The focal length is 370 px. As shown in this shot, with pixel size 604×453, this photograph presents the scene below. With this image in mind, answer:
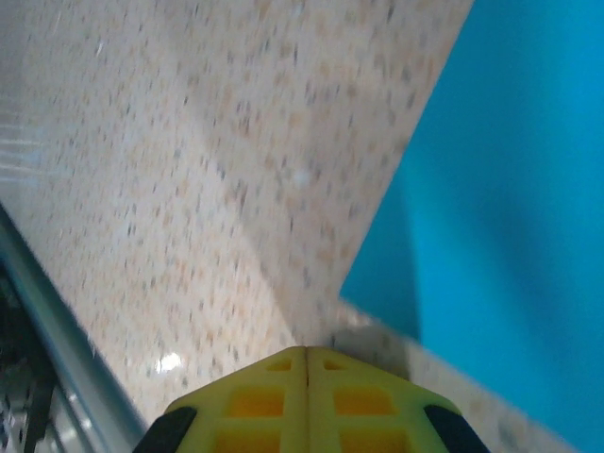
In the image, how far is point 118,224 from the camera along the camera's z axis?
17.0 cm

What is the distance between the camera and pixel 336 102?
93 millimetres

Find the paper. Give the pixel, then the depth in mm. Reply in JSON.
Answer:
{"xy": [510, 179], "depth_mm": 66}

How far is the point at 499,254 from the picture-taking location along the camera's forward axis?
0.068 m

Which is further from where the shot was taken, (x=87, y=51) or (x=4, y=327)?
(x=4, y=327)

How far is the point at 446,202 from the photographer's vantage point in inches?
2.91

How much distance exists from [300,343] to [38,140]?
254mm

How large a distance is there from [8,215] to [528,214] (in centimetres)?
37.5

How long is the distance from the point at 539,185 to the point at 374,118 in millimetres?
38

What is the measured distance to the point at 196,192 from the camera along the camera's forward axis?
131 mm

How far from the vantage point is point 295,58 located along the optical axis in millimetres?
102

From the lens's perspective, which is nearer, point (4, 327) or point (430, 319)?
point (430, 319)

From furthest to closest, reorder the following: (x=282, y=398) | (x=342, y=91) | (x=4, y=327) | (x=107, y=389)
1. (x=4, y=327)
2. (x=107, y=389)
3. (x=342, y=91)
4. (x=282, y=398)

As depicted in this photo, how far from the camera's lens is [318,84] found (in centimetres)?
9.7

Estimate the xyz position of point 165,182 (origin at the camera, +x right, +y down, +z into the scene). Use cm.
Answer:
(-5.4, -1.9, 14.5)

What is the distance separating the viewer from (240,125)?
0.116 metres

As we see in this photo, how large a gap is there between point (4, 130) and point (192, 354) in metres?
0.309

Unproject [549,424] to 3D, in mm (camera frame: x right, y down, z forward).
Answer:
(43, 34, 63)
